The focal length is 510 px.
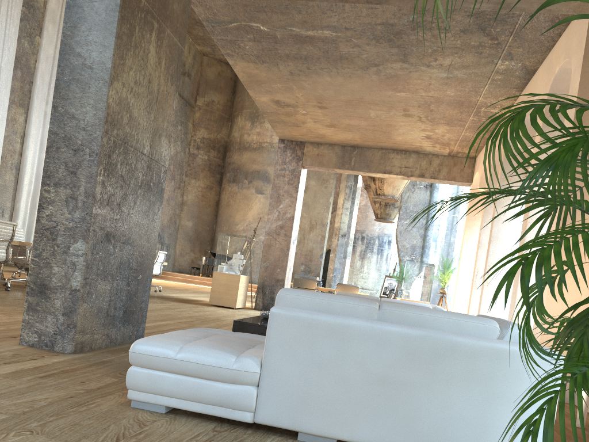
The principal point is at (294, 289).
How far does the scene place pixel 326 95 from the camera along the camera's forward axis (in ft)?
27.3

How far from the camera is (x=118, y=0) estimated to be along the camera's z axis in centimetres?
364

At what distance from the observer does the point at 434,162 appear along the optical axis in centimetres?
1071

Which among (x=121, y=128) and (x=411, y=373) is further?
(x=121, y=128)

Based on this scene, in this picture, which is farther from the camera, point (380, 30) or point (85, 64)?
point (380, 30)

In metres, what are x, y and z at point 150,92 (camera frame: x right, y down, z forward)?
(-1.20, -1.65, 4.24)

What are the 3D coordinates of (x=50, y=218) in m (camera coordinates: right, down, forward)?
(-1.80, -0.52, 3.72)

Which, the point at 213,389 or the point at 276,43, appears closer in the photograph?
the point at 213,389

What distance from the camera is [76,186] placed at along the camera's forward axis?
368 centimetres

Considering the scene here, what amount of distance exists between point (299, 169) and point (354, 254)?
13.5 metres

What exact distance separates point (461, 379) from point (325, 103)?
733 cm

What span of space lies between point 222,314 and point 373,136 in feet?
15.3

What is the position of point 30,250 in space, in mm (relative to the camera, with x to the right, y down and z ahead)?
(-4164, -619, 7964)

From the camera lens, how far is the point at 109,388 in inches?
114

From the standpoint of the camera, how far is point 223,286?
10.5 meters

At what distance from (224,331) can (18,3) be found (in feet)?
48.0

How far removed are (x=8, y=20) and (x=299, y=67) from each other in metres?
10.3

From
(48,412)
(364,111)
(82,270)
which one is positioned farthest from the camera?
(364,111)

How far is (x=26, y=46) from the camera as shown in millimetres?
14178

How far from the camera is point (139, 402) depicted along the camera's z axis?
8.47 ft

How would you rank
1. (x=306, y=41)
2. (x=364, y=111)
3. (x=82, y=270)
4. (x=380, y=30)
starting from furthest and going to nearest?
(x=364, y=111)
(x=306, y=41)
(x=380, y=30)
(x=82, y=270)

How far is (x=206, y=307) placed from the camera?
10.0 m

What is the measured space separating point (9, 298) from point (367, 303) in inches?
228
